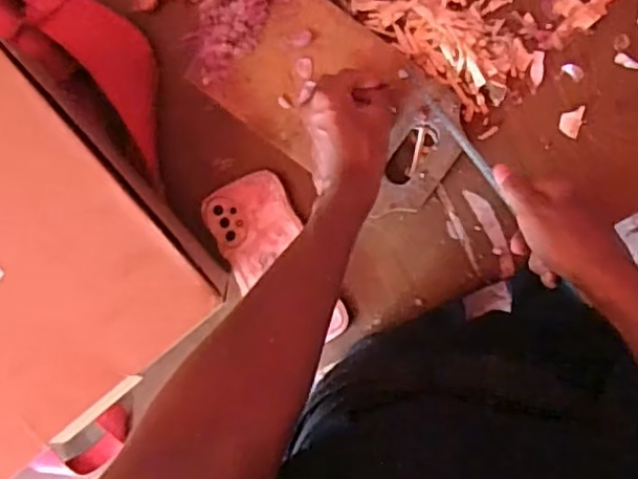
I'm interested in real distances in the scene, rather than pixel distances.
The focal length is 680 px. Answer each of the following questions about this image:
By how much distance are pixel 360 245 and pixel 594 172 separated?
0.733 feet

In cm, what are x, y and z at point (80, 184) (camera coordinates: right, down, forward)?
(-17.3, -4.2, 53.8)

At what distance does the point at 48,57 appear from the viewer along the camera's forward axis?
24.54 inches

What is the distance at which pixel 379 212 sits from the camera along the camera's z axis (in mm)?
626

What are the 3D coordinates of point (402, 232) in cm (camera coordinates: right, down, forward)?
(8.1, -0.7, 63.0)

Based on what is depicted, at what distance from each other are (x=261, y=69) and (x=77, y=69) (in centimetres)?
16.0

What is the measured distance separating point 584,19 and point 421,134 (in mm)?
181

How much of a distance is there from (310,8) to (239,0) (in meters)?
0.066

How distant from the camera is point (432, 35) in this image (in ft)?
1.981

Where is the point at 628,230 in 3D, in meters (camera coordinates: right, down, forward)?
(0.613, -0.018, 1.278)

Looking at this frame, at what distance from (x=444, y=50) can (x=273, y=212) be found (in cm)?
21.6

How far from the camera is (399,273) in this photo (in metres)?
0.636

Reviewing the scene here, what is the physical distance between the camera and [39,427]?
0.557 m

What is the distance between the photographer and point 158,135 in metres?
0.654

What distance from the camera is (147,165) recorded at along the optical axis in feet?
2.139

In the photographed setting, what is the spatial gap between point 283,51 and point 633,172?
337 millimetres

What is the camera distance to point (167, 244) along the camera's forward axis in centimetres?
55.2

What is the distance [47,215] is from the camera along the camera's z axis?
54.1cm
